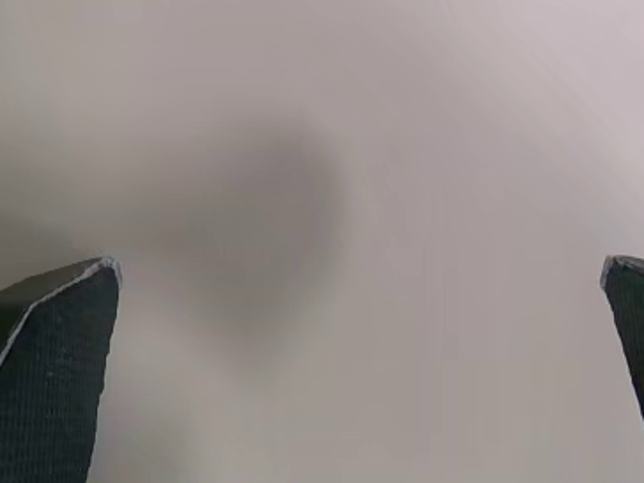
nearer of the spot at (641, 268) and the spot at (174, 165) ... spot at (641, 268)
the spot at (25, 236) camera range (inches) ... 3.9
the spot at (184, 441) camera depth (inches) ... 4.2
direct distance the spot at (128, 331)–the spot at (25, 236) (inches) ... 0.8
depth of the spot at (128, 331) (inches) ... 4.2
distance the spot at (41, 177) to the spot at (641, 268) (inches) ... 3.3
the spot at (128, 344) observed depth (inches) ... 4.1
